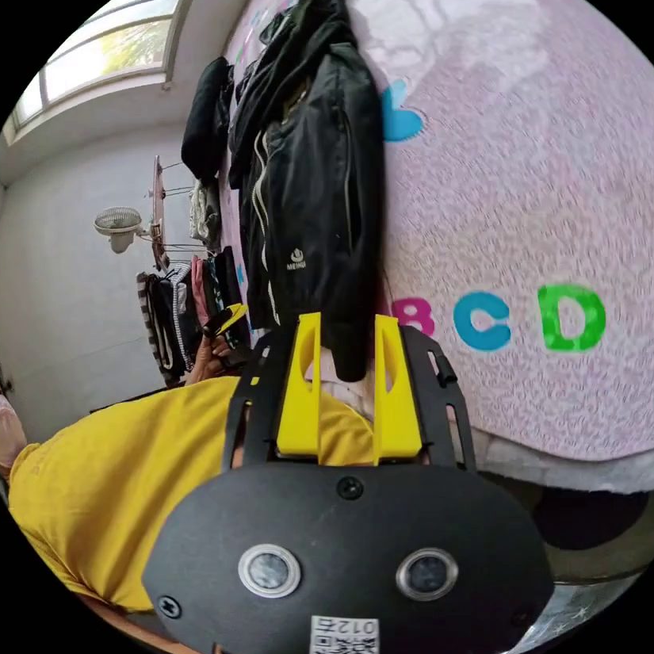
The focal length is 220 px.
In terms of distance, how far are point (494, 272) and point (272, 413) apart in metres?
0.130

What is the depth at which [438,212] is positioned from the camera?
11.9 cm

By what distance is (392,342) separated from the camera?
9.3cm

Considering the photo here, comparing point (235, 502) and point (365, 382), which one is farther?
point (365, 382)

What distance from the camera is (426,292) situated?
0.144m

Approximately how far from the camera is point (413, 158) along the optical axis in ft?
0.394

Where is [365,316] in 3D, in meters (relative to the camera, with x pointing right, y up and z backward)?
(0.032, 0.009, -0.184)

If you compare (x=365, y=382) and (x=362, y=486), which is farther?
(x=365, y=382)

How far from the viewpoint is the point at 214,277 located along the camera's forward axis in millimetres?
721

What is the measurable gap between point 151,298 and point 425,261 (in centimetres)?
79.6

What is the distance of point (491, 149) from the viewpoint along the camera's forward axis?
0.251 feet

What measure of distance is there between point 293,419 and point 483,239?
13.1 cm

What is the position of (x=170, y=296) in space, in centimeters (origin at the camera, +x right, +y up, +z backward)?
(-52.2, 9.5, -63.3)

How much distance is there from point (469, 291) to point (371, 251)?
77mm

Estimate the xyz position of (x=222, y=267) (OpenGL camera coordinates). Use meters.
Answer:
(-0.387, 0.212, -0.747)

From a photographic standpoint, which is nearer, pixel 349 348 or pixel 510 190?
pixel 510 190

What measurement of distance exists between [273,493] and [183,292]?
779 millimetres

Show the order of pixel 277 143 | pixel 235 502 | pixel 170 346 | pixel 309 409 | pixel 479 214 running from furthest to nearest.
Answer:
pixel 170 346
pixel 277 143
pixel 479 214
pixel 309 409
pixel 235 502

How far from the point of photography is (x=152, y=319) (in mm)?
612

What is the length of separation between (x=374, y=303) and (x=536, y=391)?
139 mm

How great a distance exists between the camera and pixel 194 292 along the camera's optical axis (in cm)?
68.1

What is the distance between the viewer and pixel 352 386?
247mm

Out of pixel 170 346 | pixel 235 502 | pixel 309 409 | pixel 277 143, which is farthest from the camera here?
pixel 170 346
